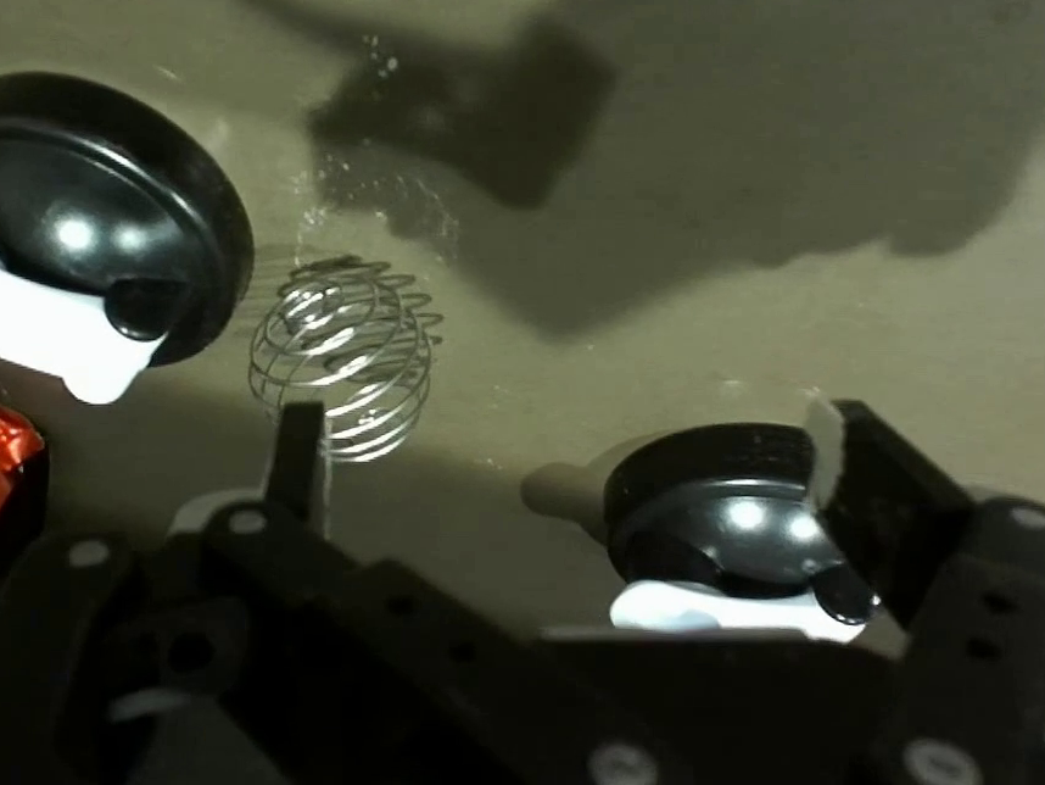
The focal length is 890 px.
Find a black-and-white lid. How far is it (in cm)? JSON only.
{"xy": [78, 213], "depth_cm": 23.5}
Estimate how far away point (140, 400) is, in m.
0.340
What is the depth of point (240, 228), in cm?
25.8
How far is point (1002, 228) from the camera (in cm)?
22.1
